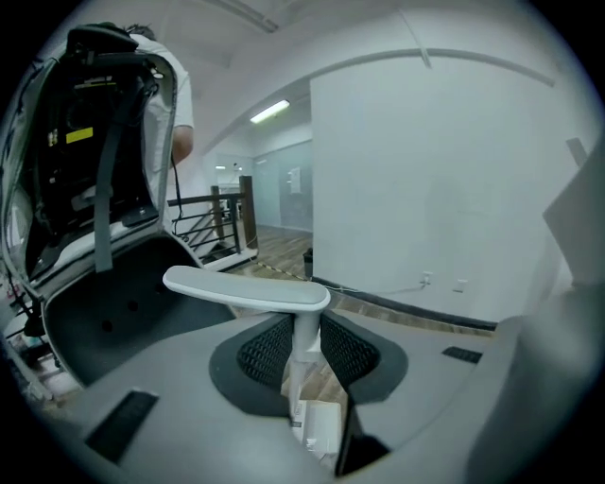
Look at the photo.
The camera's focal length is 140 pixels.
> What's the distance from my viewpoint to the spot at (x=375, y=211)?
1.00 meters, roughly.
> How far into the scene is the spot at (x=335, y=162), counting from the camera?
It's 1.08 meters away.
> What's the range from the camera to the spot at (x=338, y=296)?
Estimated at 1.33 meters.
> Report the depth value at the spot at (x=339, y=237).
It's 1.24 meters away.
> Tell me how far it is between the spot at (x=338, y=296) and the spot at (x=375, y=211).
approx 0.86 meters
> Which of the two, the spot at (x=263, y=160) or the spot at (x=401, y=226), is further from the camera?
The spot at (x=263, y=160) is more distant.
> Report the depth value at the spot at (x=297, y=142).
I'd say 3.16 meters.
